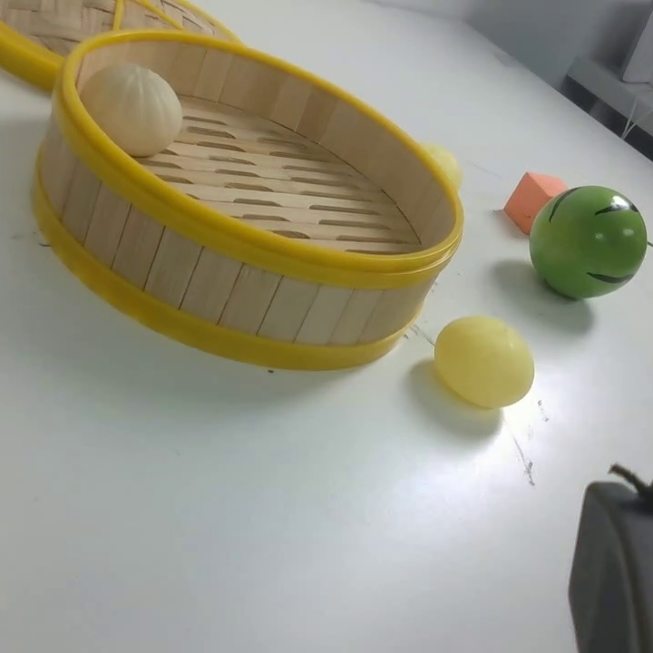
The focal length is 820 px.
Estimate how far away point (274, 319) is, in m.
0.374
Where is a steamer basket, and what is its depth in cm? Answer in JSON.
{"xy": [262, 238], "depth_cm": 34.7}
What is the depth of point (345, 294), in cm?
37.6
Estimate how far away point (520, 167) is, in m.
0.782
